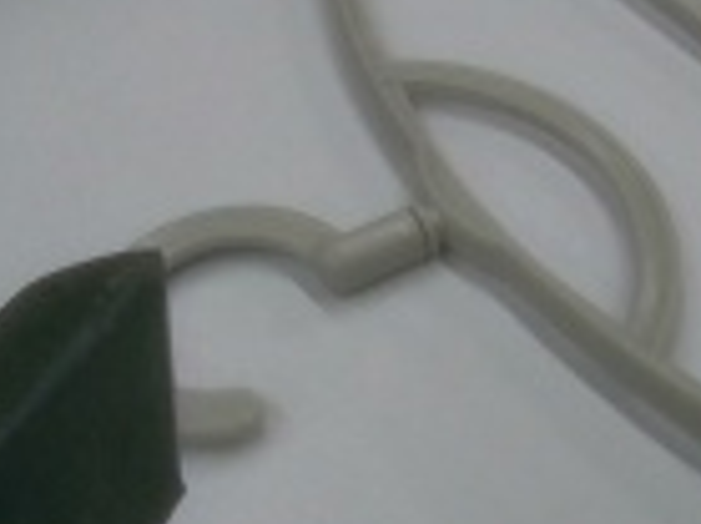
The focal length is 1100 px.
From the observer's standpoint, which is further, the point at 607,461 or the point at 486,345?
the point at 486,345

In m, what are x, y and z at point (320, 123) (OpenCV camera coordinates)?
(-0.007, -0.037, 0.296)

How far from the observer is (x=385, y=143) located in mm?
288

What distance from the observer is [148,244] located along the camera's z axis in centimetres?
26.2

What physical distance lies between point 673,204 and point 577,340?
0.168 ft

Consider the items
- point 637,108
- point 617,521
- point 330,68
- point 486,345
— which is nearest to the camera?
point 617,521

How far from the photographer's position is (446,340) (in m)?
0.242

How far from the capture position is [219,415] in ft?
0.748

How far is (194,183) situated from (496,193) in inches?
3.03

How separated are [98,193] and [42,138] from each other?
3.0cm

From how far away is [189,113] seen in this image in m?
0.305

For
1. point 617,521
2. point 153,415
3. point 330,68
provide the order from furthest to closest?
point 330,68, point 617,521, point 153,415

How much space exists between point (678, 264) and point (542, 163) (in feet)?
0.161

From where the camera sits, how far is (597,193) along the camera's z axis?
0.267 meters

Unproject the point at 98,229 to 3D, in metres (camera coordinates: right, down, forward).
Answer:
(-0.061, -0.008, 0.277)

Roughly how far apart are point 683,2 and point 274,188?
131 millimetres

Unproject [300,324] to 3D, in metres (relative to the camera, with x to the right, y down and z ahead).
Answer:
(-0.011, 0.014, 0.249)

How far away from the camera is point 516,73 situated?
0.990 ft

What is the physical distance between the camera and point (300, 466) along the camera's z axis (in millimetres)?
224

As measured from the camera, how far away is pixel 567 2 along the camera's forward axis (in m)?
0.323

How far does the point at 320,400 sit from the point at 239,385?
0.018m

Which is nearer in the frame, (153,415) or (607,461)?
(153,415)

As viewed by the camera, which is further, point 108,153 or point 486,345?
point 108,153
